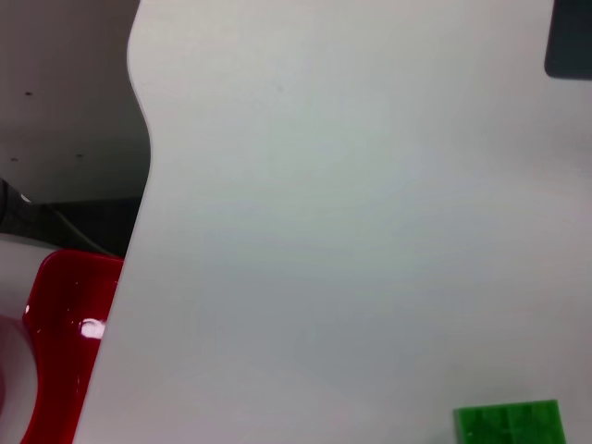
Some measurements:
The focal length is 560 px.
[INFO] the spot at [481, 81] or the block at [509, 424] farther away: The spot at [481, 81].
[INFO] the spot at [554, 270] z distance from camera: 21.0 centimeters.
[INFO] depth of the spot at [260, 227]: 21.8 centimeters.
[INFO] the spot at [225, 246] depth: 21.6 centimeters.
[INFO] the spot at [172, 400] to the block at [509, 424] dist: 11.6 centimeters.
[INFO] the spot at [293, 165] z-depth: 22.6 centimeters.
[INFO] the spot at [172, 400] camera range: 19.8 centimeters.
